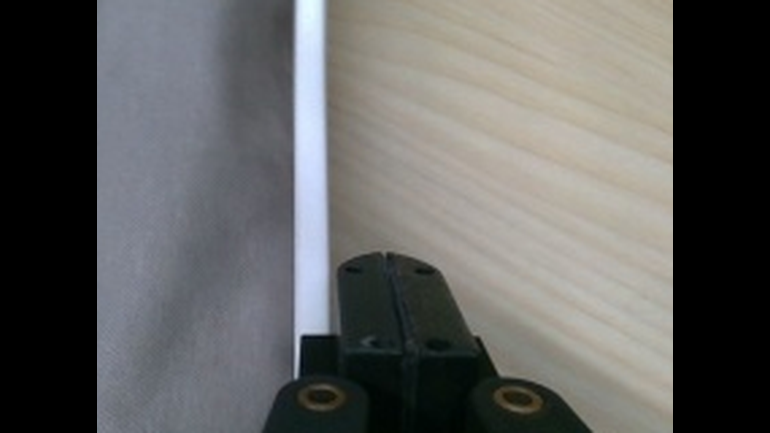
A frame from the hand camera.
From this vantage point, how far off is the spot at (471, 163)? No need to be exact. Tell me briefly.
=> The depth of the spot at (471, 163) is 8 in.
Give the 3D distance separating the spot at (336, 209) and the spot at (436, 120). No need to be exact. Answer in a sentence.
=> In the real scene, the spot at (336, 209) and the spot at (436, 120) are separated by 2 in, point to point.
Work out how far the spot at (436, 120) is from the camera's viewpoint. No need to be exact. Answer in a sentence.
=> The z-distance from the camera to the spot at (436, 120) is 8 in.
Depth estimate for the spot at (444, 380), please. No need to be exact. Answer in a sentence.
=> Measured from the camera, the spot at (444, 380) is 3 in away.
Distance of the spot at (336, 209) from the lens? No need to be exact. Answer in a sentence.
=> The z-distance from the camera to the spot at (336, 209) is 7 in.
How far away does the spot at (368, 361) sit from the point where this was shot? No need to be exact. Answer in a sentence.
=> Relative to the camera, the spot at (368, 361) sits at a depth of 3 in.
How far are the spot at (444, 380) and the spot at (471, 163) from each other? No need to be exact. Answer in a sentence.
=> Going straight from the spot at (444, 380) to the spot at (471, 163) covers 5 in.
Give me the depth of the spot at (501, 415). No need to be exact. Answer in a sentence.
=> Relative to the camera, the spot at (501, 415) sits at a depth of 3 in.
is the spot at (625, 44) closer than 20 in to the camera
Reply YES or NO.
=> YES
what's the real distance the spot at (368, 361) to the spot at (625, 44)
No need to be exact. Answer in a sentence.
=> Taking depth into account, the spot at (368, 361) and the spot at (625, 44) are 7 in apart.
